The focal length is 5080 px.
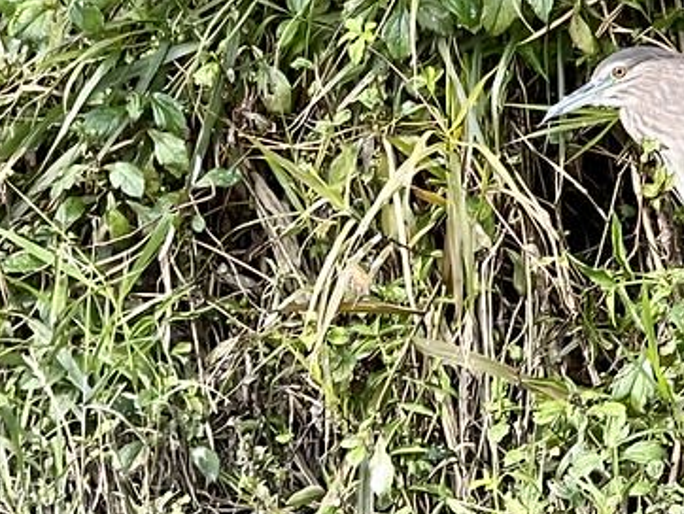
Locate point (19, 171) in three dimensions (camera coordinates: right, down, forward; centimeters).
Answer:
(-63, -17, 998)

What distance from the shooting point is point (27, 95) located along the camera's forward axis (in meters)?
9.84

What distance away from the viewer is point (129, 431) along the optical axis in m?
9.18

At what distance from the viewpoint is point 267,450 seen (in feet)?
30.6

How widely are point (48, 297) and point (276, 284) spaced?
0.47 m

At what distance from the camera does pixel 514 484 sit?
8.89 metres

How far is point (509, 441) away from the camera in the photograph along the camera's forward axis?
9165 millimetres

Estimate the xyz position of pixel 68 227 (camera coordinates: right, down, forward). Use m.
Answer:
(-0.52, -0.06, 9.70)

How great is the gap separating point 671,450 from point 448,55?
110cm

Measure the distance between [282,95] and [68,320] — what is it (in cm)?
62

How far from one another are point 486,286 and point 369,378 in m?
0.28

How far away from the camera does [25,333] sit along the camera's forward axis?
9.66 meters

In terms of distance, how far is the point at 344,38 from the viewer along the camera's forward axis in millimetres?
9450

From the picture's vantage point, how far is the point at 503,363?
919cm

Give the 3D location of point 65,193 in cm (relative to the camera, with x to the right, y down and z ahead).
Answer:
(-54, -12, 984)

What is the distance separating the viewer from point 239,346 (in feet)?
31.1

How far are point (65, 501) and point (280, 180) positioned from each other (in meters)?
0.97

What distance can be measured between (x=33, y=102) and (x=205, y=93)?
1.22 feet
